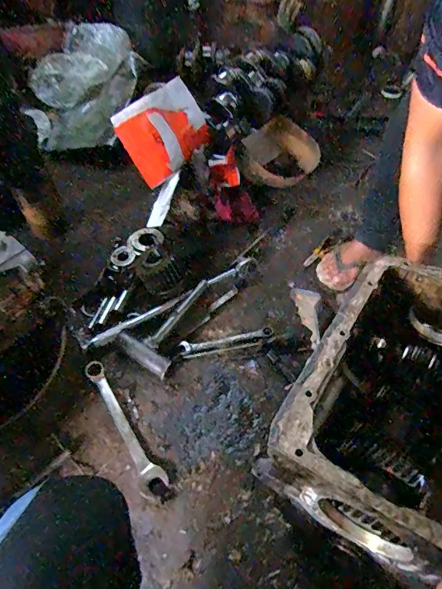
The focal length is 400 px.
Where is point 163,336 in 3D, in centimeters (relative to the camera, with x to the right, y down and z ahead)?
(-12.8, 9.4, 89.2)

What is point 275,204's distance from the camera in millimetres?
1209

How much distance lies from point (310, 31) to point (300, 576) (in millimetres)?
1372

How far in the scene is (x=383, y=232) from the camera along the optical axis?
114.8 centimetres

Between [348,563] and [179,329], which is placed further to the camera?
[179,329]

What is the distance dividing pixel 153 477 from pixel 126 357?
0.262 m

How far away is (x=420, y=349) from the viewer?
750mm

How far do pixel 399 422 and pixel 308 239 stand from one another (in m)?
0.581

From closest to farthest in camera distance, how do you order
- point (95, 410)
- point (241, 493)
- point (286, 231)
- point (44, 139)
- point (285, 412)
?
point (285, 412) < point (241, 493) < point (95, 410) < point (286, 231) < point (44, 139)

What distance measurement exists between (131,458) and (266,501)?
26.5 cm

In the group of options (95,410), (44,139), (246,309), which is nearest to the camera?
(95,410)

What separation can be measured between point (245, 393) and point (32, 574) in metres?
0.503

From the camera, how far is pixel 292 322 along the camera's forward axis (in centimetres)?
92.0

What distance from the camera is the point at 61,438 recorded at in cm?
78.2

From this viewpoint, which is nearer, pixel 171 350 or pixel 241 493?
pixel 241 493

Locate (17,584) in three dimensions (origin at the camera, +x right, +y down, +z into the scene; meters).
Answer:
(-0.205, 0.292, 0.404)

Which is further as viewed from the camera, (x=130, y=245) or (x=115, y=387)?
(x=130, y=245)

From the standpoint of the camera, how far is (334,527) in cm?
51.2

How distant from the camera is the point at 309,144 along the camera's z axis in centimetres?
122.3

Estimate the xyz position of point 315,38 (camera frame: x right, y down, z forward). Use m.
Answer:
(0.284, -0.766, 1.200)

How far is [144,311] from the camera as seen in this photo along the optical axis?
37.63 inches

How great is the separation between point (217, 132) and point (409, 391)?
28.38 inches

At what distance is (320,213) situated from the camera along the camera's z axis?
47.45 inches
